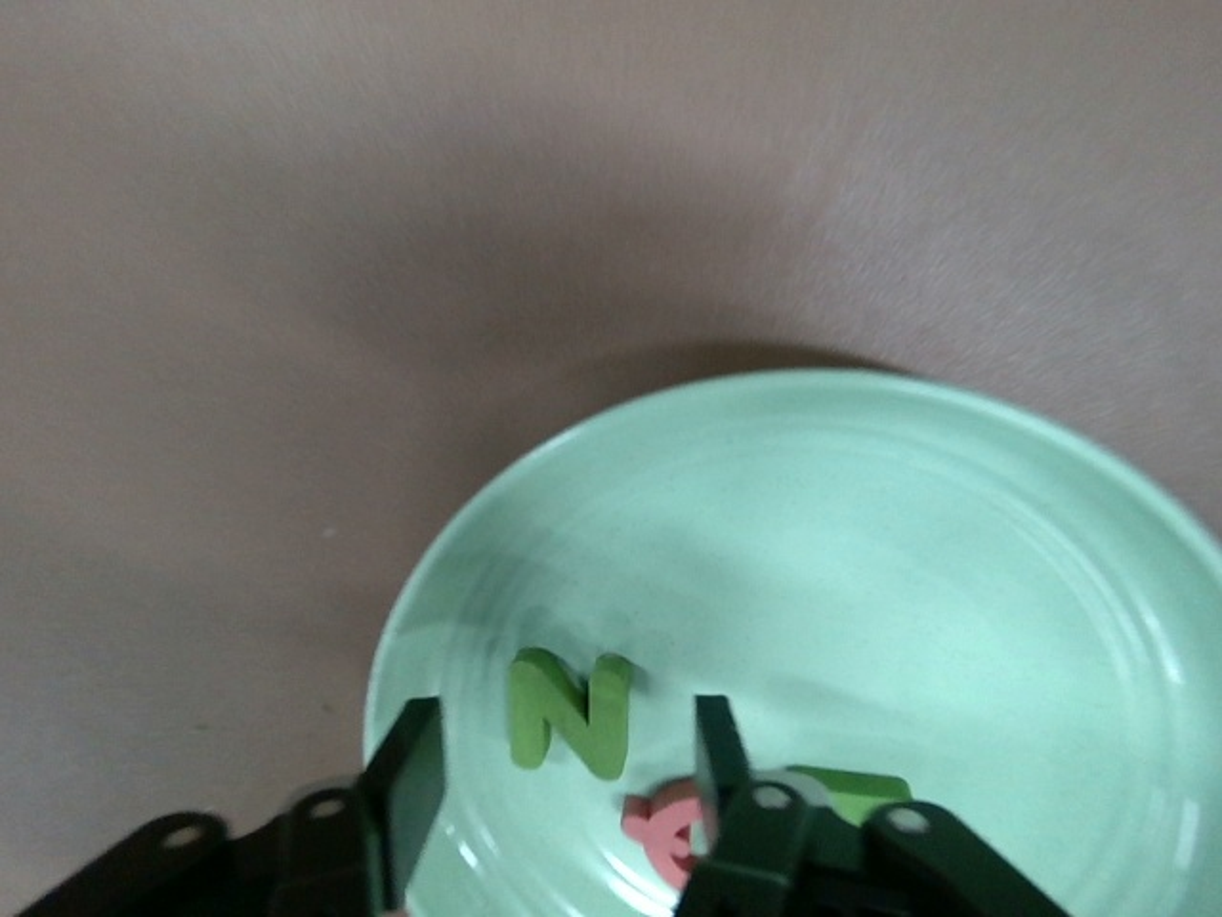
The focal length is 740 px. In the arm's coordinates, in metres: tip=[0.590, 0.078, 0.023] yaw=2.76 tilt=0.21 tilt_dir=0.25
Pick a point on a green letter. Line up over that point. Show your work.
Green letter: pixel (568, 713)
Going straight down, the gripper lands at: (581, 691)
Offset right in the image ~ -0.004 m
Offset up in the image ~ -0.007 m
Image right, in the arm's axes = (cos(yaw), sin(yaw)) = (cos(2.76), sin(2.76)) = (-0.928, 0.372)
Image up, in the arm's axes = (-sin(yaw), cos(yaw)) = (-0.372, -0.928)
Move = offset right * image right + offset up * image up = -0.004 * (-0.928, 0.372) + (-0.007) * (-0.372, -0.928) = (0.006, 0.005) m
New position = tip + move = (0.590, 0.078) + (0.006, 0.005) = (0.596, 0.083) m
Length of the move = sqrt(0.006**2 + 0.005**2) = 0.008 m
Lined up to begin with (within 0.02 m)? 0.008 < 0.02, so yes
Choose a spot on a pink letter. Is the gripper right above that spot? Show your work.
Pink letter: pixel (669, 833)
Going straight down, the gripper lands at: (581, 691)
Offset right in the image ~ 0.022 m
Offset up in the image ~ -0.041 m
Image right, in the arm's axes = (cos(yaw), sin(yaw)) = (cos(2.76), sin(2.76)) = (-0.928, 0.372)
Image up, in the arm's axes = (-sin(yaw), cos(yaw)) = (-0.372, -0.928)
Move = offset right * image right + offset up * image up = 0.022 * (-0.928, 0.372) + (-0.041) * (-0.372, -0.928) = (-0.005, 0.046) m
New position = tip + move = (0.590, 0.078) + (-0.005, 0.046) = (0.585, 0.124) m
Length of the move = sqrt((-0.005)**2 + 0.046**2) = 0.046 m
Lined up (within 0.02 m)? 0.046 >= 0.02, so no
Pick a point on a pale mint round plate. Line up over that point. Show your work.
Pale mint round plate: pixel (917, 575)
Going straight down, the gripper lands at: (581, 691)
Offset right in the image ~ 0.077 m
Offset up in the image ~ 0.032 m
Image right, in the arm's axes = (cos(yaw), sin(yaw)) = (cos(2.76), sin(2.76)) = (-0.928, 0.372)
Image up, in the arm's axes = (-sin(yaw), cos(yaw)) = (-0.372, -0.928)
Move = offset right * image right + offset up * image up = 0.077 * (-0.928, 0.372) + 0.032 * (-0.372, -0.928) = (-0.083, -0.001) m
New position = tip + move = (0.590, 0.078) + (-0.083, -0.001) = (0.507, 0.077) m
Length of the move = sqrt((-0.083)**2 + (-0.001)**2) = 0.083 m
Lined up to begin with (within 0.02 m)? 0.083 >= 0.02, so no
